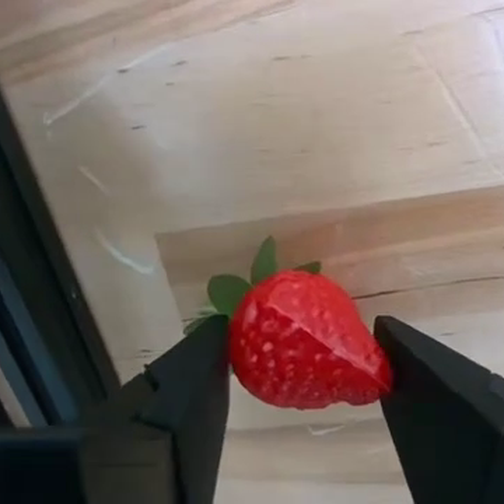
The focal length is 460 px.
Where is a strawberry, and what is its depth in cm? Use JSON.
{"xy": [307, 357], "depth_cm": 9.0}
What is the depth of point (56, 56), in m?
0.11
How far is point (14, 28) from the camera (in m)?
0.11
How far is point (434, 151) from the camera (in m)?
0.10
